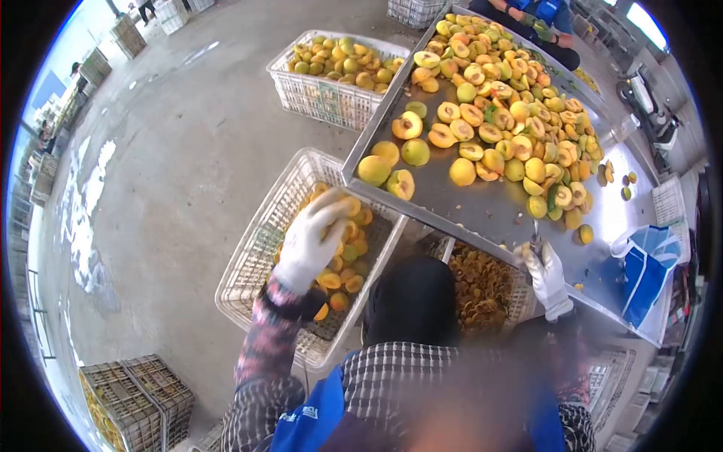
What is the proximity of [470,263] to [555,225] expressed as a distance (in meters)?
0.318

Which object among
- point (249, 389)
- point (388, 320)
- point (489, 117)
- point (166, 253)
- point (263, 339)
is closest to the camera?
point (249, 389)

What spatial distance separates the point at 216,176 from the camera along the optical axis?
0.904 meters

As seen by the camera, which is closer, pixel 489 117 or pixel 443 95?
pixel 489 117

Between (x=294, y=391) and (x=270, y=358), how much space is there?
7.3 cm

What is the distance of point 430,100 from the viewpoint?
58.0cm

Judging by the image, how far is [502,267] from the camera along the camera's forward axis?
731 mm

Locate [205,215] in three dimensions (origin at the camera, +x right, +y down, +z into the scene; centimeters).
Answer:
(-68.0, -3.2, 85.2)

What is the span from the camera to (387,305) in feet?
1.371

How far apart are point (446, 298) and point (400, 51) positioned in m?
0.964

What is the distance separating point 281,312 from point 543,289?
41.9 cm

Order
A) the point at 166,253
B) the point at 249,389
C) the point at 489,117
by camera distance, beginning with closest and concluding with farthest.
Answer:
the point at 249,389, the point at 489,117, the point at 166,253

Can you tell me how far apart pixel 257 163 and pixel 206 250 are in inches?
17.13

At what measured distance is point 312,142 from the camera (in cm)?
95.1

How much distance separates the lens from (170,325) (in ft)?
2.281

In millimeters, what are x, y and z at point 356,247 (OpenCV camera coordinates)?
(-15, 84, 775)

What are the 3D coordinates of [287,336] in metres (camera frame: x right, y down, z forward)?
(-0.116, 0.181, 0.325)

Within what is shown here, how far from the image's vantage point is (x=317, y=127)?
97.1cm

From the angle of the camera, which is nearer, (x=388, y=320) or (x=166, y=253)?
(x=388, y=320)

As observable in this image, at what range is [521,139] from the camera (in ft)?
1.453

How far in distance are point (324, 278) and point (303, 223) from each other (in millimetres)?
401

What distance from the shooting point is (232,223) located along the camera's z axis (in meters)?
0.843
